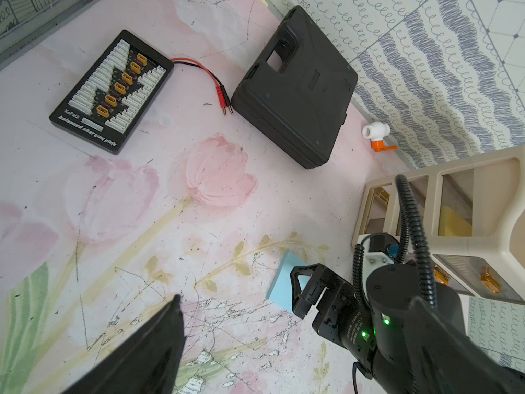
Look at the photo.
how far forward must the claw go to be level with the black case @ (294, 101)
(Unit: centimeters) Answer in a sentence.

The black case @ (294, 101) lies ahead of the gripper tips, along the gripper axis, by 33.5 centimeters.

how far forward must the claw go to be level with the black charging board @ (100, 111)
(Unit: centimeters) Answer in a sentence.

The black charging board @ (100, 111) lies ahead of the gripper tips, along the gripper axis, by 21.5 centimeters.

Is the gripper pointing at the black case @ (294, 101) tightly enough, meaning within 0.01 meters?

No.

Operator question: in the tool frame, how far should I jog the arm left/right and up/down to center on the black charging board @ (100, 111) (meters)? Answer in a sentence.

The in-plane displacement from the gripper axis to the black charging board @ (100, 111) amounts to 0.229 meters left and 0.035 meters up.

